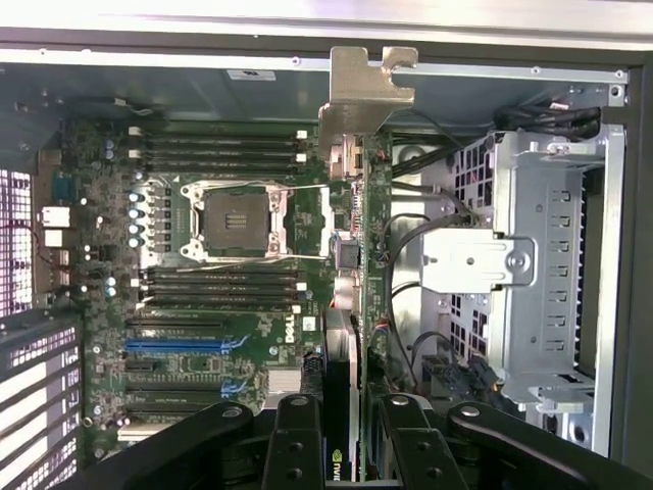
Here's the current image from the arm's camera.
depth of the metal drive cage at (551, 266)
approximately 30.3 cm

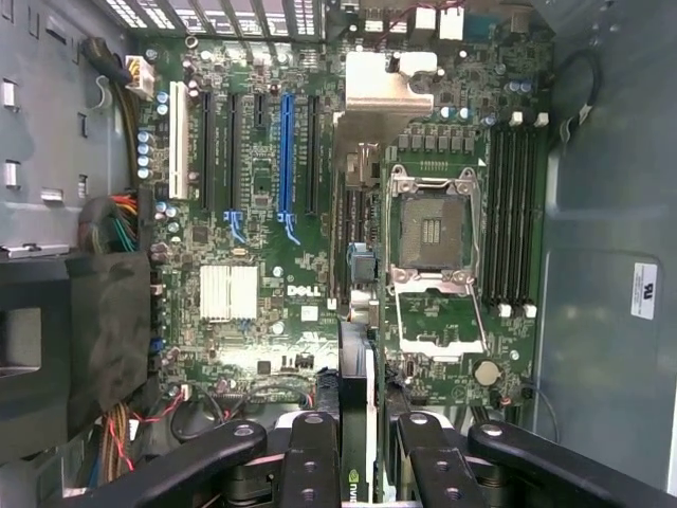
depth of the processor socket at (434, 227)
approximately 33.0 cm

